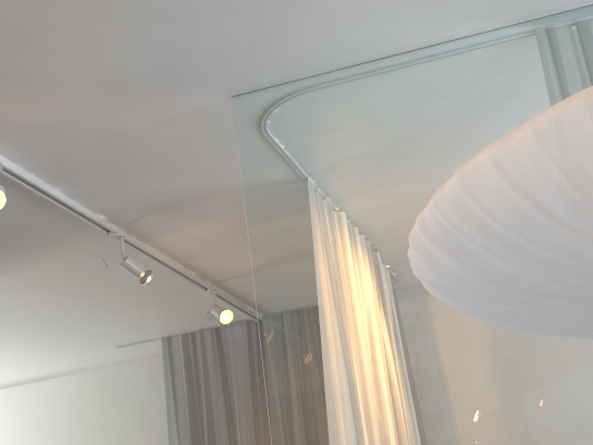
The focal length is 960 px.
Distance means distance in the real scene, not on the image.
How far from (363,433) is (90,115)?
1.55 metres

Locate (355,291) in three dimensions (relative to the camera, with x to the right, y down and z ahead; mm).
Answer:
(199, 231, 3234)

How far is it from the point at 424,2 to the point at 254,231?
3.21 ft

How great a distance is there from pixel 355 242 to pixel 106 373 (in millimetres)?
4299

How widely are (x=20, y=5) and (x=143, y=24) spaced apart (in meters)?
0.37

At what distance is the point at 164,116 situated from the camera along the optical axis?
146 inches

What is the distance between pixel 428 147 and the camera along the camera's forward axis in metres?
3.31

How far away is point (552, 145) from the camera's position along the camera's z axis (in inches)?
53.4

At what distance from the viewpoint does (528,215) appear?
1468mm

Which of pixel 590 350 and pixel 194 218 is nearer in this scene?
pixel 590 350

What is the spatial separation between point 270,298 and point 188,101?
0.83 metres

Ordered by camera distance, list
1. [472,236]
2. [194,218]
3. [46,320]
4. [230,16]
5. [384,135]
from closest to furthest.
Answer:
[472,236]
[230,16]
[384,135]
[194,218]
[46,320]

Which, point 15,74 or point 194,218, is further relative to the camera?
point 194,218

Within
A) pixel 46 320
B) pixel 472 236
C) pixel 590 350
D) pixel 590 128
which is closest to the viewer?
pixel 590 128

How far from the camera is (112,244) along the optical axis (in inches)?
193

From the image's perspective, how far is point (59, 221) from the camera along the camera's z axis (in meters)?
4.55

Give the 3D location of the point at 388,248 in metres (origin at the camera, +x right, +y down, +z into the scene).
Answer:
(0.31, 0.09, 3.24)

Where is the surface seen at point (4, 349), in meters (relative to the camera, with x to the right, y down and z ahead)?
(-1.91, 0.84, 6.50)

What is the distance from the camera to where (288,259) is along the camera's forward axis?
335cm

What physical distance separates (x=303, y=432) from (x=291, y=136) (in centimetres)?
106

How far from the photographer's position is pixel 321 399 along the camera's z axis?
3.16 meters

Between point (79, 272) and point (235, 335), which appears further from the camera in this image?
point (235, 335)

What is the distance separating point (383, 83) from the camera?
135 inches
